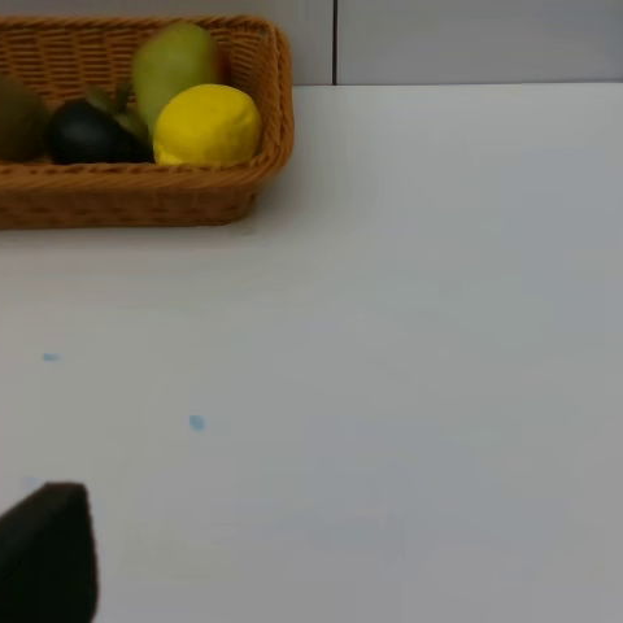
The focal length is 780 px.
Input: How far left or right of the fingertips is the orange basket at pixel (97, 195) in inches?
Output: Laterally, the orange basket at pixel (97, 195) lies away from the gripper tips by 7 in to the left.
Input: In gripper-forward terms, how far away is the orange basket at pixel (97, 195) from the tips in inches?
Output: In the pointing direction, the distance still to close between the jaws and the orange basket at pixel (97, 195) is 15 in.
